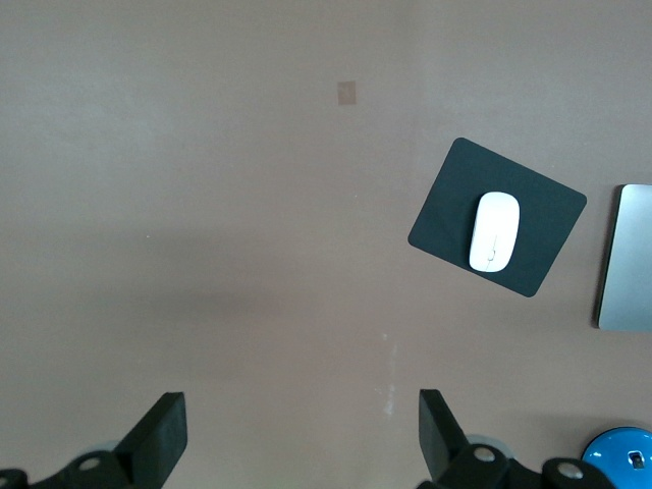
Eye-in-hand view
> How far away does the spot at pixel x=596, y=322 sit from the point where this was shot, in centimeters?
It's roughly 58.0 centimeters from the lens.
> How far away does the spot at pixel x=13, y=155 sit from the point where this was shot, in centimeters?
It's roughly 55.4 centimeters from the lens.
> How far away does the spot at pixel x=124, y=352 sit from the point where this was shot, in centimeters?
It's roughly 60.7 centimeters from the lens.
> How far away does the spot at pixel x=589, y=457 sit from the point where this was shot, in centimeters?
It's roughly 60.8 centimeters from the lens.
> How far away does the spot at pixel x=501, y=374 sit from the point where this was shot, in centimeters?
It's roughly 59.9 centimeters from the lens.
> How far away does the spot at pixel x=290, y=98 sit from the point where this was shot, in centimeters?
It's roughly 53.2 centimeters from the lens.
